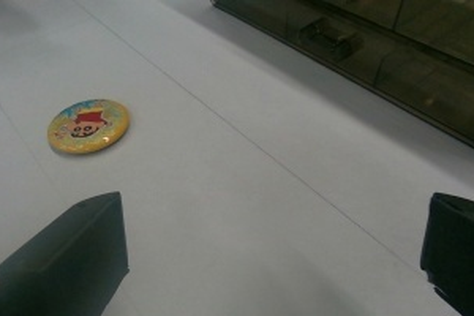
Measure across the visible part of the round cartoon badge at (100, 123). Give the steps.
Actual size ≈ 4.3 cm
Edges: (47, 136), (129, 116)
Size in pixels = √((129 − 47)² + (136 − 116)²) = 84 px
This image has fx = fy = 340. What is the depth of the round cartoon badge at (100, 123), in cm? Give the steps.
Distance from the camera = focal length × actual size ÷ size in pixels = 340 × 4.3 ÷ 84 = 17.4 cm
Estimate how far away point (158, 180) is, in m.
0.169
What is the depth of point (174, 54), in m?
0.234
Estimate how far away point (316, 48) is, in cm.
21.0
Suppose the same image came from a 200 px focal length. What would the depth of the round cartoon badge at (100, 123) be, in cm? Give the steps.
Distance from the camera = focal length × actual size ÷ size in pixels = 200 × 4.3 ÷ 84 = 10.2 cm
